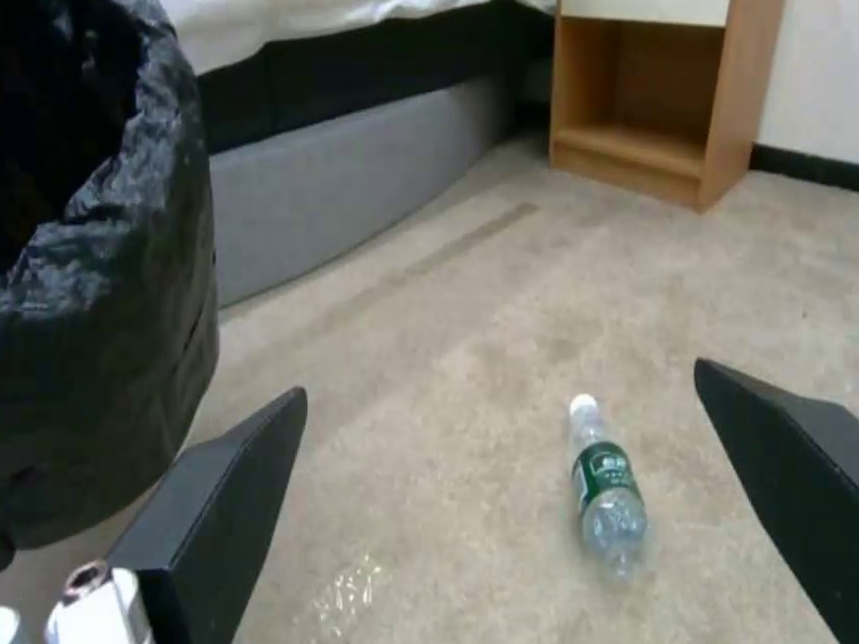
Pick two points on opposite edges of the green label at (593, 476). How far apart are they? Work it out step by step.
Actual span ≈ 5.2 cm
Edge pixels: (574, 483), (629, 464)
Span in pixels = √((629 − 574)² + (483 − 464)²) = 58 px
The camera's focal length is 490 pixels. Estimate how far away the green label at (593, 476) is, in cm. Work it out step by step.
Depth = focal length × actual span ÷ span in pixels = 490 × 5.2 ÷ 58 = 43.9 cm
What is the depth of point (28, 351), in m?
0.229
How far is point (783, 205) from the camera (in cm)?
105.4
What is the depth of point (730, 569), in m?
0.442
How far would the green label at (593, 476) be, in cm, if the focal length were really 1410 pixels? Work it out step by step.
Depth = focal length × actual span ÷ span in pixels = 1410 × 5.2 ÷ 58 = 126.4 cm
